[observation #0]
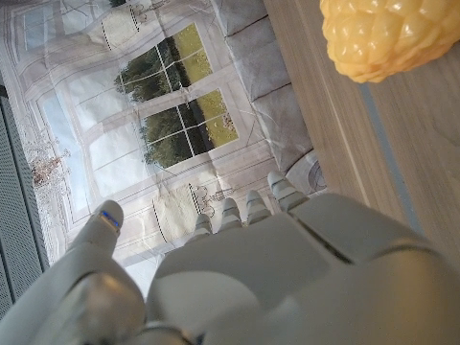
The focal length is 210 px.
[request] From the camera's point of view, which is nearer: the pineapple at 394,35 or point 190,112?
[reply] pineapple at 394,35
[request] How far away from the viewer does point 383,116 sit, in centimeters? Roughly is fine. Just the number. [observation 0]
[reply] 30
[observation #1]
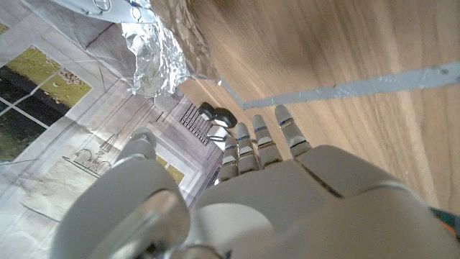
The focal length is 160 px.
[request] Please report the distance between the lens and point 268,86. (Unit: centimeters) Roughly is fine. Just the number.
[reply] 25
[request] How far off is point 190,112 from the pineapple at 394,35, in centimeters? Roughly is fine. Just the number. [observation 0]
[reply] 48
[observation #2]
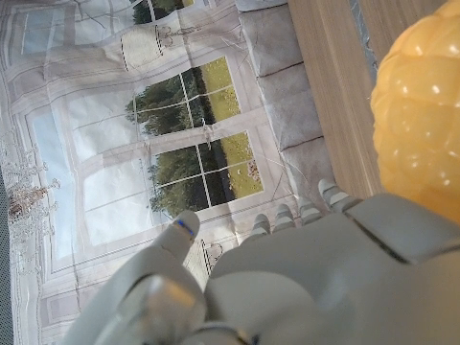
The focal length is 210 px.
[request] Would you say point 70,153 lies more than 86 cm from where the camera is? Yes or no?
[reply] No
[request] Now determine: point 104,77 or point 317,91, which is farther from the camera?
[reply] point 104,77
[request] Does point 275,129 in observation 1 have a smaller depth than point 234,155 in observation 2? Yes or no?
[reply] Yes
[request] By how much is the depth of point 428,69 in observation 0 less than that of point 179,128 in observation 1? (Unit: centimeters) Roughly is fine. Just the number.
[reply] 32
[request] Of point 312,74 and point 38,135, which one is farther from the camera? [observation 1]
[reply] point 38,135
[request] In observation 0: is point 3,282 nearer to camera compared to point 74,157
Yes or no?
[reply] No
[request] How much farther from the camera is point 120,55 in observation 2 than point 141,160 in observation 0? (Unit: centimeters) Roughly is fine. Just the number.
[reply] 10
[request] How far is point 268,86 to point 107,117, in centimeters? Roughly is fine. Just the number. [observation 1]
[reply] 42
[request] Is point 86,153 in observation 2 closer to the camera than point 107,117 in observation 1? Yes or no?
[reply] No
